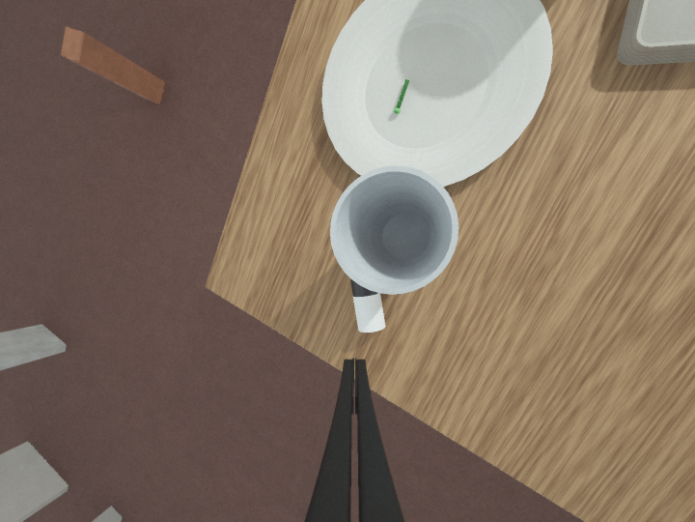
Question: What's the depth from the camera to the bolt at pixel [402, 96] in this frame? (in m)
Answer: 0.222m.

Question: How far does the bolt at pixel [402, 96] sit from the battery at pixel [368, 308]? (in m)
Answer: 0.191m.

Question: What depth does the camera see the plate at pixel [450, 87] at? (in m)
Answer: 0.214m.

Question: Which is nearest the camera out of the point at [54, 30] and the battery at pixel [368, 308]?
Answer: The battery at pixel [368, 308].

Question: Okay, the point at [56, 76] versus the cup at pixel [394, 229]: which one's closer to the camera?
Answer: The cup at pixel [394, 229].

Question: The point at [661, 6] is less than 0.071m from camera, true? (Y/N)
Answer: N.

